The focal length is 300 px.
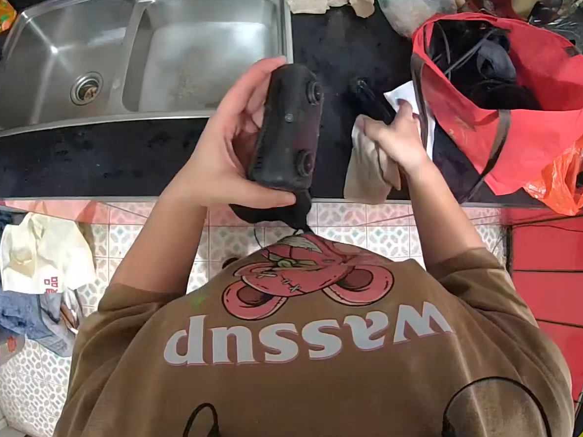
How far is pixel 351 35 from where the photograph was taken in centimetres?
56.3

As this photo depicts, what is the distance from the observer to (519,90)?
44.4 cm

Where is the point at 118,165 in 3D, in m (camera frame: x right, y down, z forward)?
(-0.309, -0.095, 0.473)

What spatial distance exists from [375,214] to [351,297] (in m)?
1.294

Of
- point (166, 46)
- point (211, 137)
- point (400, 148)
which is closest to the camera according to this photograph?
point (211, 137)

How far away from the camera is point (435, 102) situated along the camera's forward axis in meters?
0.505

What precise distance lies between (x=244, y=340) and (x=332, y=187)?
377mm

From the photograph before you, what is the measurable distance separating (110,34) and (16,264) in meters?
0.878

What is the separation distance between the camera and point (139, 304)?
0.916 ft

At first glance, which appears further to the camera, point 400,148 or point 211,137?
point 400,148

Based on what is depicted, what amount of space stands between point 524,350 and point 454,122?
0.454 m

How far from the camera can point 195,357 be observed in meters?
0.188

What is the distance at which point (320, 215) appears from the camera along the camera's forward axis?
4.567 feet

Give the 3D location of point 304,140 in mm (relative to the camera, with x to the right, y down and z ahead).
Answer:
(11, -62, 236)

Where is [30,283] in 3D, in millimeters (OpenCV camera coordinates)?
(-996, 261, 819)

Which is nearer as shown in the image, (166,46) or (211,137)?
(211,137)

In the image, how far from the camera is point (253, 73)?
0.227 metres

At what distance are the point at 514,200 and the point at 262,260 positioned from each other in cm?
196.3

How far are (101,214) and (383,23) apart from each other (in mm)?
1377

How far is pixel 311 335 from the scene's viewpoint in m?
0.204

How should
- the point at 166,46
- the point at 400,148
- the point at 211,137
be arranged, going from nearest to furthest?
the point at 211,137
the point at 400,148
the point at 166,46

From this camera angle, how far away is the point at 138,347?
20.1 centimetres
